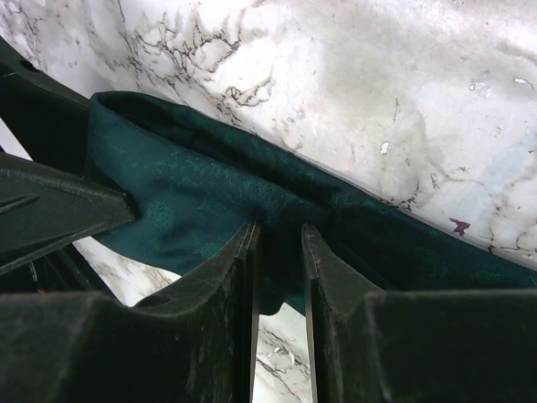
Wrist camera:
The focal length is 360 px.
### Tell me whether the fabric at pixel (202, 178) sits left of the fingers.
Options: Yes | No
Yes

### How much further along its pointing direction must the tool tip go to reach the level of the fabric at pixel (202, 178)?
15 mm

